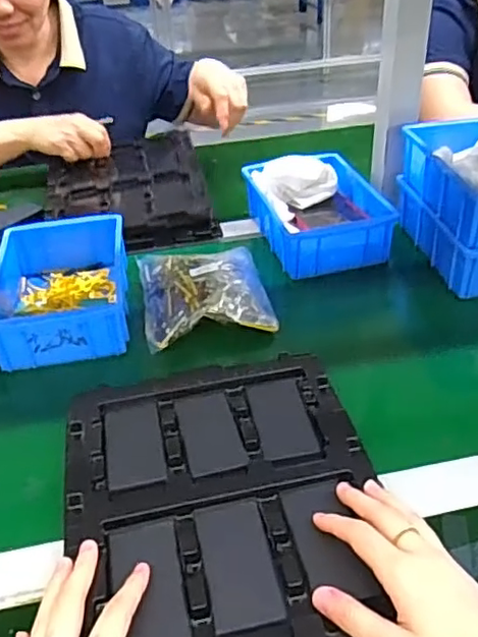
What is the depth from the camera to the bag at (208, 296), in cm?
66.9
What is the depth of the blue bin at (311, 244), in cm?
78.4
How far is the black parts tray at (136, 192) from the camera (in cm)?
90.1
